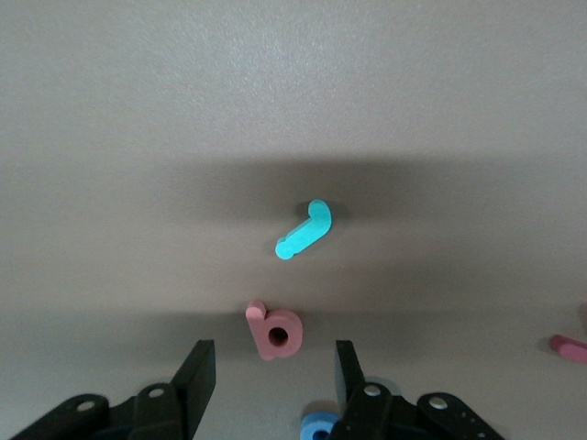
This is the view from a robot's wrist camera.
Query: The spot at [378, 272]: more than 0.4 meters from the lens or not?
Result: No.
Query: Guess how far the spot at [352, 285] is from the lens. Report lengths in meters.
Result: Around 0.18 meters.
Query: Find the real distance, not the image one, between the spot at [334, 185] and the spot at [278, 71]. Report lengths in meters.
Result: 0.06 meters or so.
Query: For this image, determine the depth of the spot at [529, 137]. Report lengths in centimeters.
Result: 16 centimeters or so.
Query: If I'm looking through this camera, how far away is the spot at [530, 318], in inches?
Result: Approximately 7 inches.
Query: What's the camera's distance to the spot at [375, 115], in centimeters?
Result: Looks like 16 centimeters.
